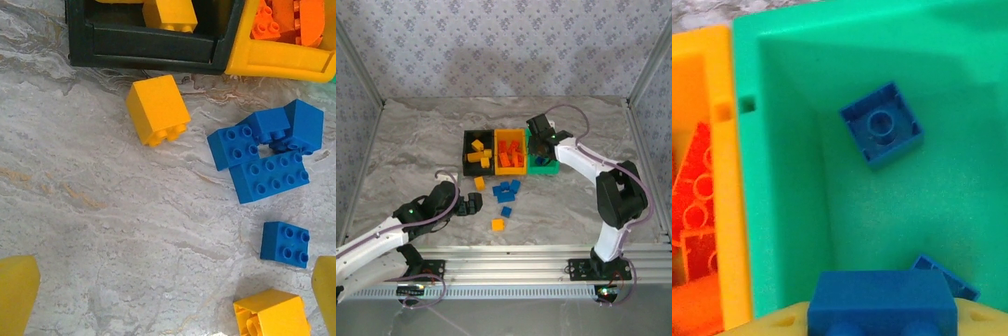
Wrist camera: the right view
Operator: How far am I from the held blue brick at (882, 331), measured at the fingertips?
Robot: Approximately 19 mm.
